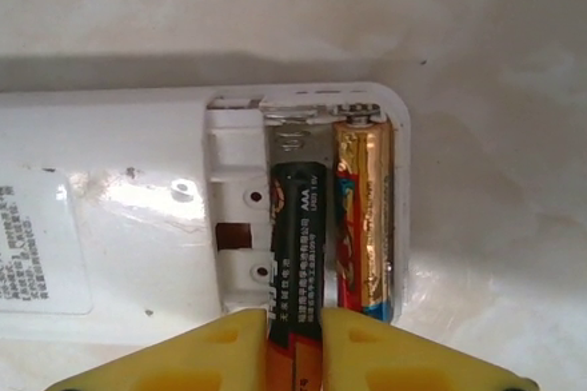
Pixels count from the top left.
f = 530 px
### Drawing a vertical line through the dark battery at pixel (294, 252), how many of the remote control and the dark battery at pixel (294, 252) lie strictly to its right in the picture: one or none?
none

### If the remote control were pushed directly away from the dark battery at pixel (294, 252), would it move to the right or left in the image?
left

